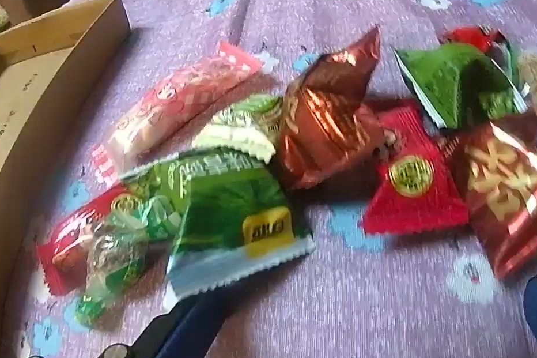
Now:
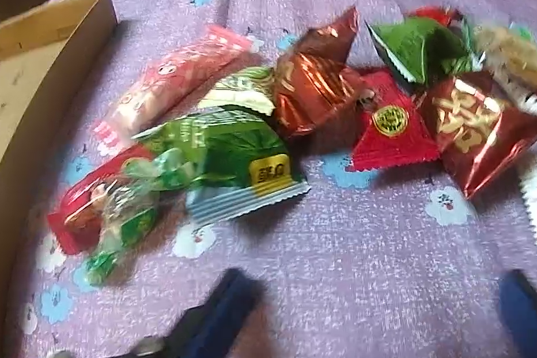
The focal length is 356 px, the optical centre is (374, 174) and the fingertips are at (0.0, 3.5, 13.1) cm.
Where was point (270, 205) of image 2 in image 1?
[266, 270]
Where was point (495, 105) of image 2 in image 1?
out of view
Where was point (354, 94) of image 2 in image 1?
[369, 141]
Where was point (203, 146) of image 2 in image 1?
[188, 199]
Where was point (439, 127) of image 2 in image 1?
[471, 183]
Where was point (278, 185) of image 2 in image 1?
[276, 243]
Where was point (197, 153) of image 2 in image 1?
[184, 204]
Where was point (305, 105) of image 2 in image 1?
[312, 149]
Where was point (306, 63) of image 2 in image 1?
[314, 101]
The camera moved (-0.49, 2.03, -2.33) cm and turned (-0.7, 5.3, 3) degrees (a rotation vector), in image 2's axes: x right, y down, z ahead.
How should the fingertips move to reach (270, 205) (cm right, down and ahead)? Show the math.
Same point in image 1: (266, 270)
Lens distortion: small
With the camera's turn undone = (266, 270) rotated by (0.7, -5.3, -3) degrees = (235, 275)
Parallax in y = 275 - 205 = 70 px
Pixels from centre = 275 - 174 = 101 px
Depth = (focal length * move down - pixels from centre * move ahead) / parallax = (356 * 2.03 - 101 * (-2.33)) / 70 = (722.68 - (-235.33)) / 70 = 958.01 / 70 = 13.7 cm
Right of the camera = (x - centre x) * depth / focal length = (270 - 374) * 13.7 / 356 = -4.0 cm
Down from the camera = (y - centre y) * depth / focal length = (205 - 174) * 13.7 / 356 = 1.2 cm
Offset = (right, down, depth) - fingertips = (-4.0, 1.2, 13.7) - (0.0, 3.5, 13.1) = (-4.0, -2.3, 0.6) cm
Would the fingertips close on that exact spot? no
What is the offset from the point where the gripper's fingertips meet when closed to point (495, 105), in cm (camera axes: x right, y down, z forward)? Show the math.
Same point in image 1: out of view, so can't triangulate
Depth ≈ 13.1 cm
Right of the camera ≈ 4.7 cm
Down from the camera ≈ -2.7 cm
Offset = (right, down, depth) - fingertips = (4.7, -2.7, 13.1) - (0.0, 3.5, 13.1) = (4.7, -6.2, 0.0) cm
Would the fingertips close on that exact spot? no
